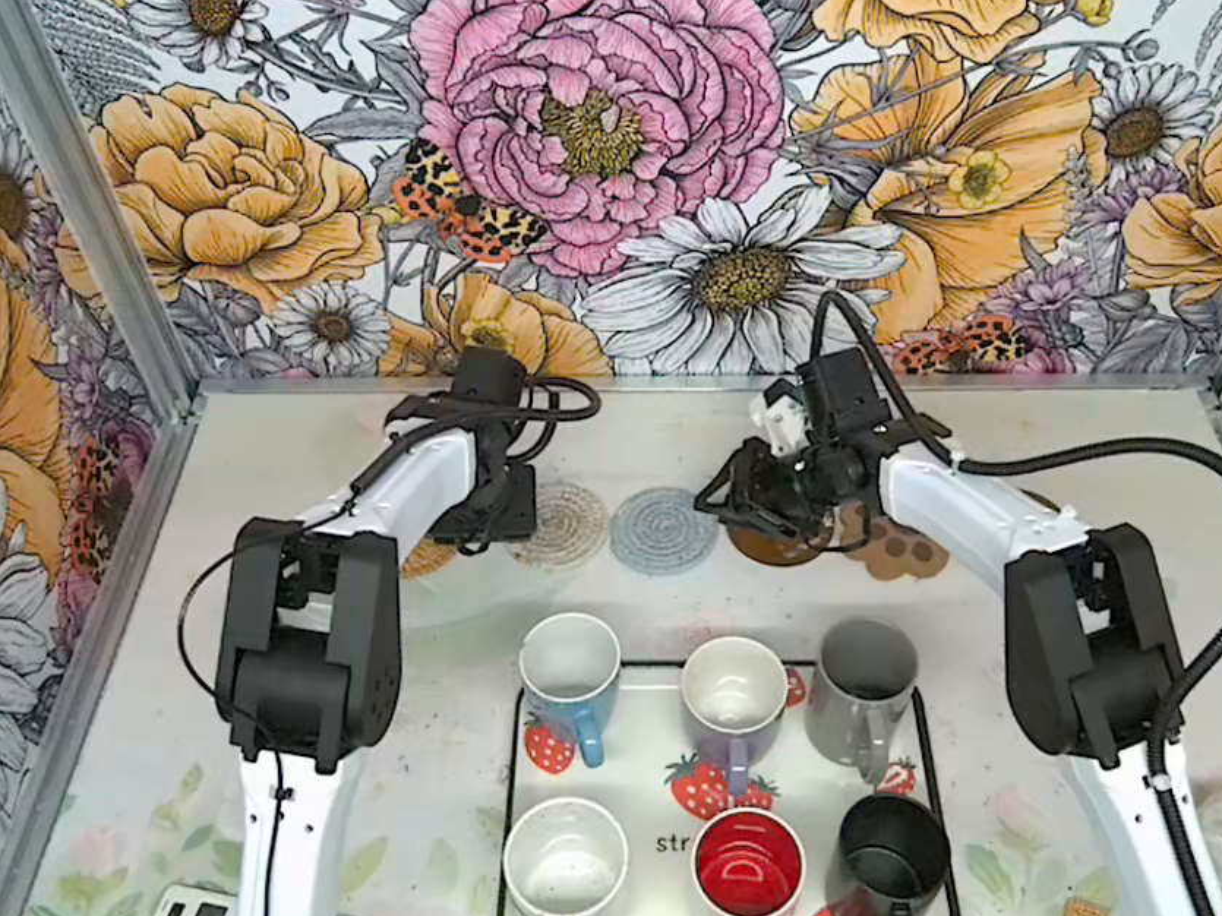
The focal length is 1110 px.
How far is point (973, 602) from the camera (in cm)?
106.9
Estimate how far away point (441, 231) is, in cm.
113.7
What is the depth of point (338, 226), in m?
1.127
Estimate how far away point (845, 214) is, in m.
1.120
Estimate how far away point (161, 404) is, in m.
1.262
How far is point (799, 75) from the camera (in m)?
1.015
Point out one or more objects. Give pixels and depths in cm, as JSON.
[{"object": "grey mug", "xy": [867, 663], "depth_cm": 90.8}, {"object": "black mug", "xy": [896, 849], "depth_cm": 88.0}, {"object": "blue floral mug", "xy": [568, 662], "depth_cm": 94.2}, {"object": "strawberry print serving tray", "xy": [673, 814], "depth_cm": 92.7}, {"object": "red interior white mug", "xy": [748, 865], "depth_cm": 87.1}, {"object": "purple white mug", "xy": [736, 685], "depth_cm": 93.1}]
